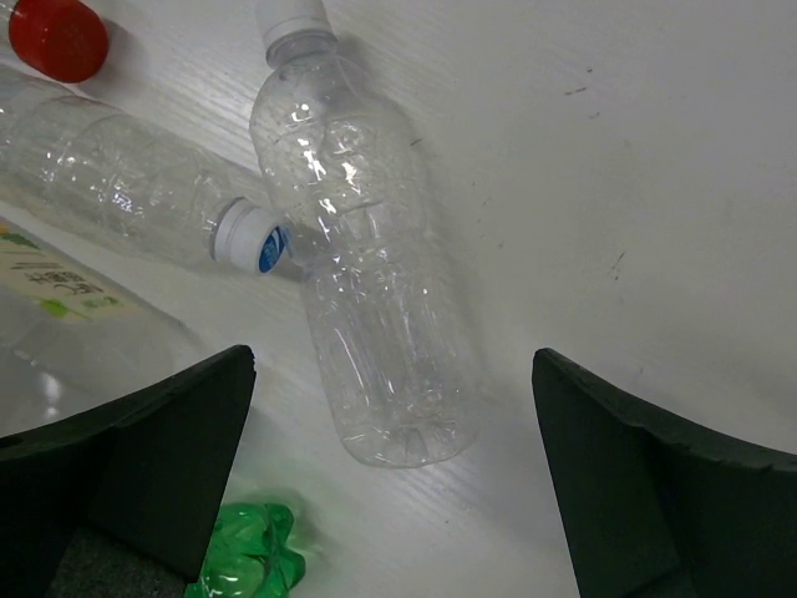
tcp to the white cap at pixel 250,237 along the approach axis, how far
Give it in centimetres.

7.7

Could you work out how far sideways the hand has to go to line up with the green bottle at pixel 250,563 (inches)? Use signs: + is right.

-2.7

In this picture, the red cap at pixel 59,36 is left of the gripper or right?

left

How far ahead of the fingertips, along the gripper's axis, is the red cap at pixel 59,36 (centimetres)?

16.2

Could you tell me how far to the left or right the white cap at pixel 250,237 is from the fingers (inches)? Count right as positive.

-2.6

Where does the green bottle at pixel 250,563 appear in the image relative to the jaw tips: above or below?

below

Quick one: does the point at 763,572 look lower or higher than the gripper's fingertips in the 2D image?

lower

